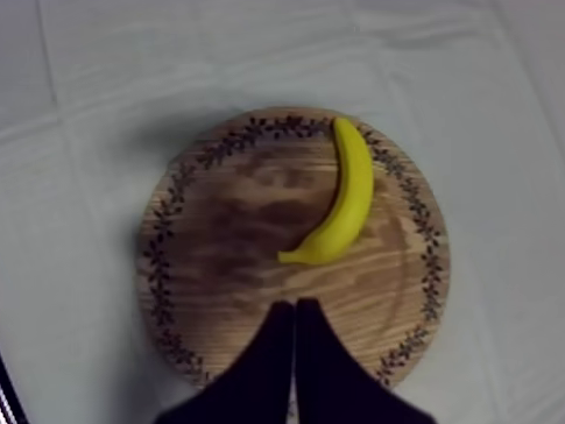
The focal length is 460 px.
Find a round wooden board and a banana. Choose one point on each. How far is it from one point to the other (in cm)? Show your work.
Round wooden board: at (224, 259), depth ≈ 41.5 cm
Banana: at (345, 198), depth ≈ 41.5 cm
Gap across the image ≈ 12.5 cm
Depth gap = 41.5 - 41.5 = 0.0 cm
Total distance = √(gap across the image² + depth gap²) = √(12.5² + 0.0²) = 12.5 cm
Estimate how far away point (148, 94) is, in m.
0.414
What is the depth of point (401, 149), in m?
0.459
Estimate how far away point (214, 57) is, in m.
0.433
